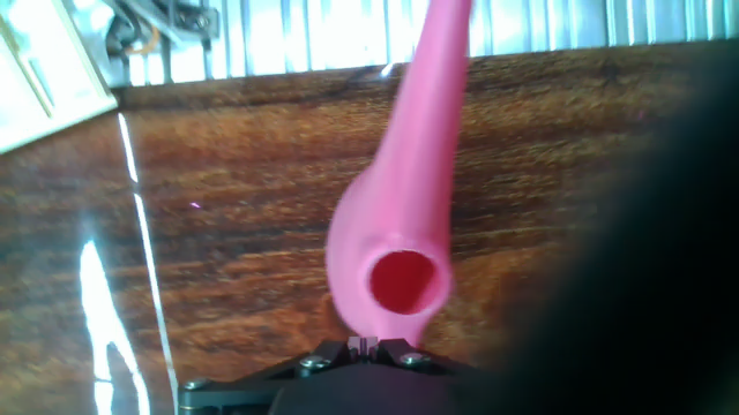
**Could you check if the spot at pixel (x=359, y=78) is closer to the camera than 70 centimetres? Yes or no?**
yes

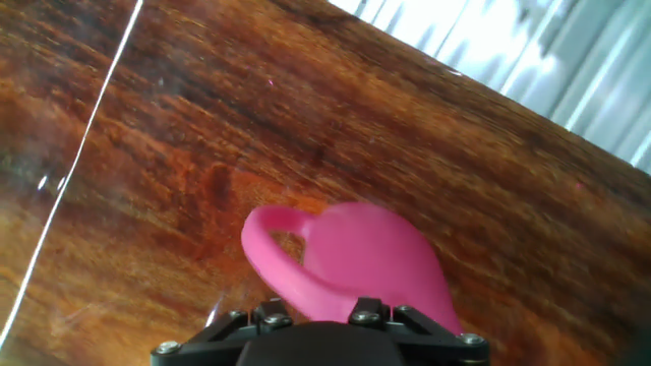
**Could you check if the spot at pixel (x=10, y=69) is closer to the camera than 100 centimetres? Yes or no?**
yes

